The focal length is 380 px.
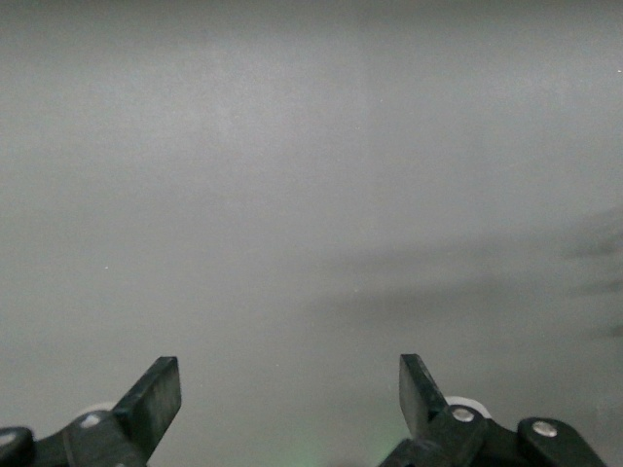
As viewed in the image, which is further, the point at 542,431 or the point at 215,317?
the point at 215,317

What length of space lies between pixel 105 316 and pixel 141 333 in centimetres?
6.4

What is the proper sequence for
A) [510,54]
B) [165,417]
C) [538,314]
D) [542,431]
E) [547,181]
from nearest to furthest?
[542,431] → [165,417] → [510,54] → [547,181] → [538,314]

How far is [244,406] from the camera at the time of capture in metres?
0.652

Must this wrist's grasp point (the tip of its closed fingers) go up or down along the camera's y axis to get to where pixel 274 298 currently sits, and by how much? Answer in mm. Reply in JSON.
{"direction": "down", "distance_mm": 36}

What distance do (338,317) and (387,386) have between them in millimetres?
154

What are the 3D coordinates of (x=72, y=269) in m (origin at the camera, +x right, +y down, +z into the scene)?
(-0.390, 0.052, 0.603)

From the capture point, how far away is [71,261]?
1.968ft

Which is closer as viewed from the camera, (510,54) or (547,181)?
(510,54)

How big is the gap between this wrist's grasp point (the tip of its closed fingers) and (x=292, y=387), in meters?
0.520

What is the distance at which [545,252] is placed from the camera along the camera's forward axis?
0.601m

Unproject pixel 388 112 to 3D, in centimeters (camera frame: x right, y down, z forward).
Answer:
(11.0, -18.6, 55.7)

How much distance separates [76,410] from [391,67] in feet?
2.521

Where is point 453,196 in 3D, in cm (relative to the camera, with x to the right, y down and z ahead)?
(21.5, -6.5, 58.3)

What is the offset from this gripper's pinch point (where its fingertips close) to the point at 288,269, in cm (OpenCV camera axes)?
(-3.1, -1.1, 44.0)

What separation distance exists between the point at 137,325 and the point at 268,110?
1.338 ft

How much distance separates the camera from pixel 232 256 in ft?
1.966

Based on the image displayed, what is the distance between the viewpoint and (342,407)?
653 millimetres

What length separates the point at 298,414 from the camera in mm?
656

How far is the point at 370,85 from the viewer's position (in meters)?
0.550

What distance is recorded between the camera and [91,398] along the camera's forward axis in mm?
648

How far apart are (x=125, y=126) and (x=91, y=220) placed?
0.156 metres

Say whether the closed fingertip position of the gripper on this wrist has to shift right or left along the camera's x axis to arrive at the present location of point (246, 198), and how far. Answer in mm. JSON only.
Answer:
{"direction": "left", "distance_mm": 94}

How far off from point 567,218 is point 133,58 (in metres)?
0.700

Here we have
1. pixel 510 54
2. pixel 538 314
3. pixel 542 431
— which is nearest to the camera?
pixel 542 431

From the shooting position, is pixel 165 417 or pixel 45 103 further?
pixel 45 103

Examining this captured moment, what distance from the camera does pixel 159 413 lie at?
0.132 m
